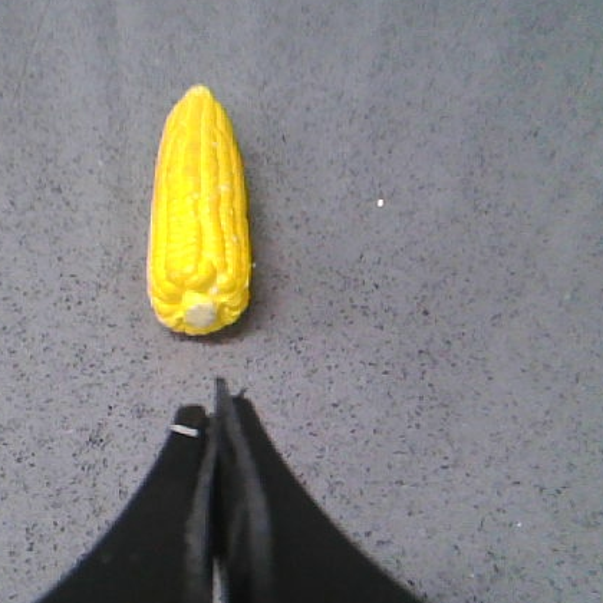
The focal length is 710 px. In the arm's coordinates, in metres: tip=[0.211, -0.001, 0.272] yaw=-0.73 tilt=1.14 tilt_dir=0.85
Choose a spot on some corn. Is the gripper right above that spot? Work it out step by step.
Corn: pixel (198, 269)
Going straight down, the gripper lands: below the image
Gap right in the image ≈ -0.009 m
Gap up in the image ≈ 0.151 m
Image right, in the arm's axes = (cos(yaw), sin(yaw)) = (cos(-0.73), sin(-0.73)) = (0.745, -0.667)
Image up, in the arm's axes = (-sin(yaw), cos(yaw)) = (0.667, 0.745)
Move = gap right * image right + gap up * image up = -0.009 * (0.745, -0.667) + 0.151 * (0.667, 0.745) = (0.094, 0.118) m
Target = tip + move = (0.211, -0.001) + (0.094, 0.118) = (0.305, 0.117) m
Length of the move = sqrt(0.094^2 + 0.118^2) = 0.151 m
Lined up (within 0.02 m)? 0.151 >= 0.02, so no
